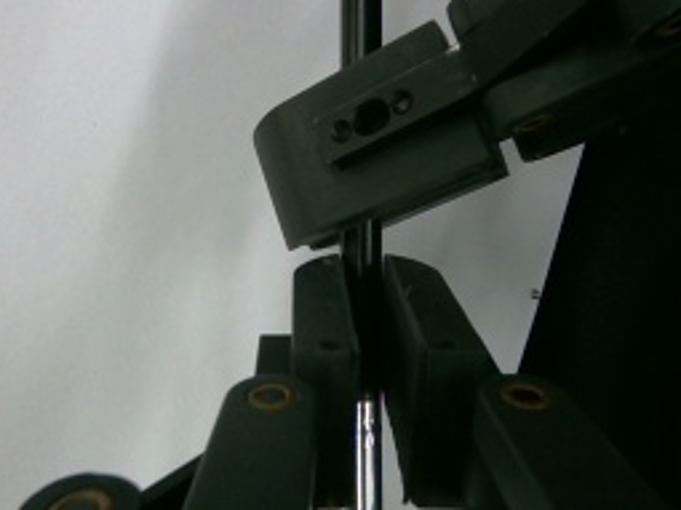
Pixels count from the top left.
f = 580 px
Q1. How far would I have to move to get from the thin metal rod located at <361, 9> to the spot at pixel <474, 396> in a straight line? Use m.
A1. 0.060 metres

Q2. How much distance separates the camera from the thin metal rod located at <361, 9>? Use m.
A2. 0.090 metres

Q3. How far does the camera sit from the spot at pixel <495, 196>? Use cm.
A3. 17.3 centimetres

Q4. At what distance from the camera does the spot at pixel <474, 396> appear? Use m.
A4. 0.073 metres

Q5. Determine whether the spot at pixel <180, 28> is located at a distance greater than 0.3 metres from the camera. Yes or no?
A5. No

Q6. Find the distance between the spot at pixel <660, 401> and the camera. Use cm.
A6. 18.9 centimetres

